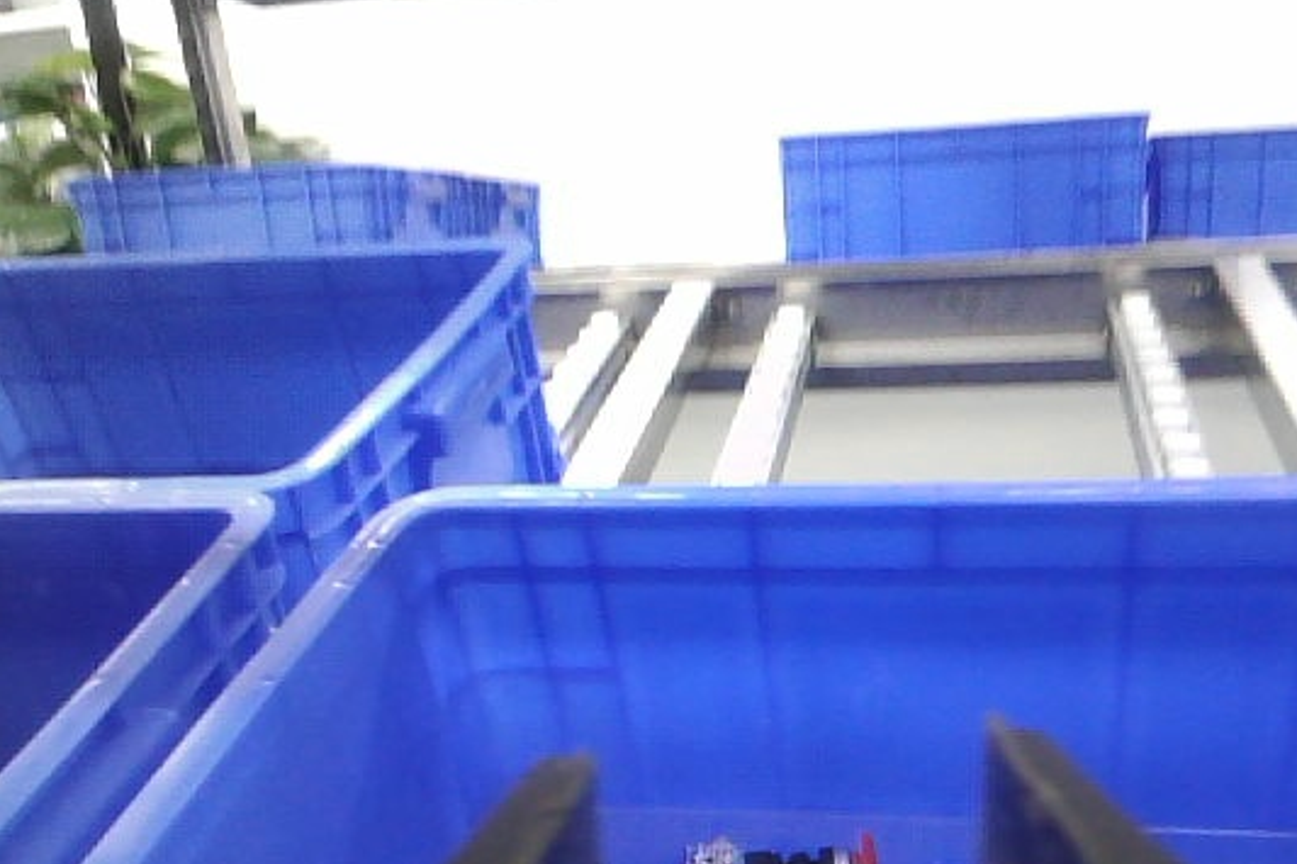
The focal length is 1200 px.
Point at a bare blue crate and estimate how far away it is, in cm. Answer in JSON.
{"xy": [266, 208], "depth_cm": 160.6}
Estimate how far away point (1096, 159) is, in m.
1.427
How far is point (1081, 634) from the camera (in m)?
0.457
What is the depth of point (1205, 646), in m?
0.452
